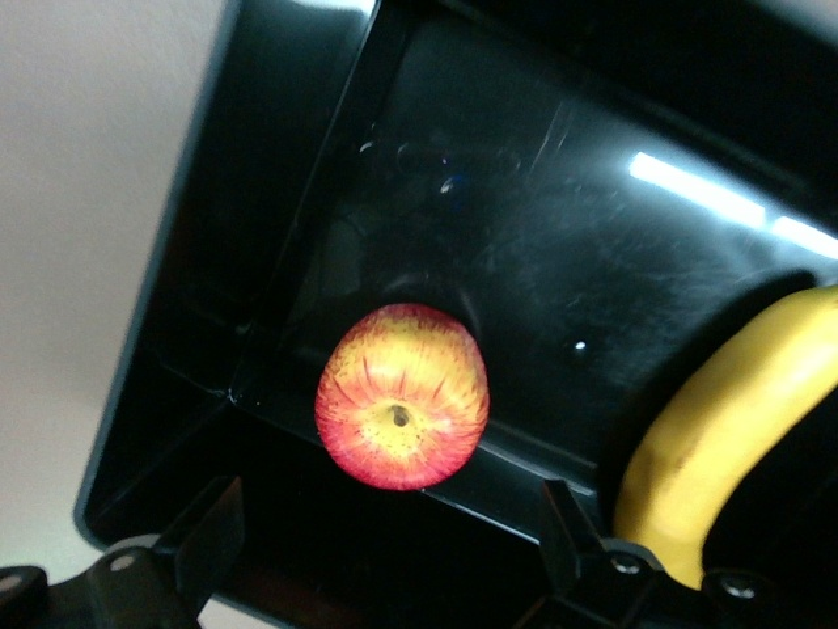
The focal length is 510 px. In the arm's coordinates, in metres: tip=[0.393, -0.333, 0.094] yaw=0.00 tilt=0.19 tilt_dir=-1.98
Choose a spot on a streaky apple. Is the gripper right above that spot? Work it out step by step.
Streaky apple: pixel (402, 395)
Going straight down, the gripper lands at: (403, 457)
Error right in the image ≈ 0.001 m
Error up in the image ≈ 0.027 m
Image right, in the arm's axes = (cos(yaw), sin(yaw)) = (cos(0.00), sin(0.00)) = (1.000, 0.000)
Image up, in the arm's axes = (-sin(yaw), cos(yaw)) = (0.000, 1.000)
Move = error right · image right + error up · image up = 0.001 · (1.000, 0.000) + 0.027 · (0.000, 1.000) = (0.001, 0.027) m
Target = tip + move = (0.393, -0.333) + (0.001, 0.027) = (0.394, -0.306) m
Distance to move = √(0.001² + 0.027²) = 0.027 m
Lined up (within 0.02 m)? 0.027 ≥ 0.02, so no
